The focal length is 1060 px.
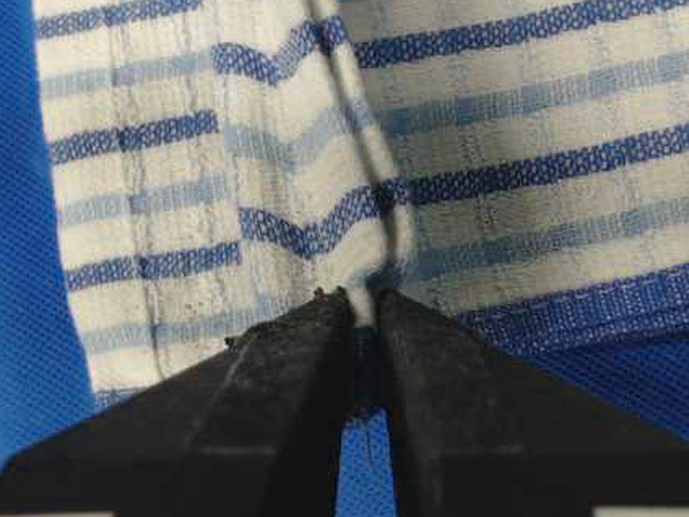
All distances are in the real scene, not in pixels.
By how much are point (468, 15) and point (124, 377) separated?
0.098 meters

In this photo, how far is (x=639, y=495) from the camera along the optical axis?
0.270ft

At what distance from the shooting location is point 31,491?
8.3 centimetres

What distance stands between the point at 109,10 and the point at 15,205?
0.047m

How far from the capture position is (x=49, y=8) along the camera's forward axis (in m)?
0.223

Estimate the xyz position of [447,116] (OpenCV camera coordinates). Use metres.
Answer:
(0.020, -0.027, 0.204)

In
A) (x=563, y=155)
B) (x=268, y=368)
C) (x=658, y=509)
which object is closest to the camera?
(x=658, y=509)

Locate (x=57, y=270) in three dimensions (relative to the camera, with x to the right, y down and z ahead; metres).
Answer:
(-0.060, 0.003, 0.222)

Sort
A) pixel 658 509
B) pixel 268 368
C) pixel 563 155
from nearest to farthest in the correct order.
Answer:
pixel 658 509
pixel 268 368
pixel 563 155

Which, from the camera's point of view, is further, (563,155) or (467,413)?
(563,155)

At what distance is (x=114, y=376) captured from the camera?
0.209 m

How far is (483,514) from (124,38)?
15.7cm

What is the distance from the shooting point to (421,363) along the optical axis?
11.9 cm

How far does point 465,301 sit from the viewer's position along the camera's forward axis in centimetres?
19.5

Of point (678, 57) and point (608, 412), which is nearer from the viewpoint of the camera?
point (608, 412)

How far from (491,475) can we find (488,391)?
20mm

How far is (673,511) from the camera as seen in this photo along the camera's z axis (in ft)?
0.263

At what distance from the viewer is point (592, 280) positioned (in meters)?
0.191

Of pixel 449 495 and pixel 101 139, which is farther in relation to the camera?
pixel 101 139

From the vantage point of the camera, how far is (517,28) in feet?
0.668

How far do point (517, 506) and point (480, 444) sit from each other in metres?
0.012

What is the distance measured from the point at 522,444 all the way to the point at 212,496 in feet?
0.092

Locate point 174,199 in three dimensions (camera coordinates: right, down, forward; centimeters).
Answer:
(-3.3, -1.2, 20.9)
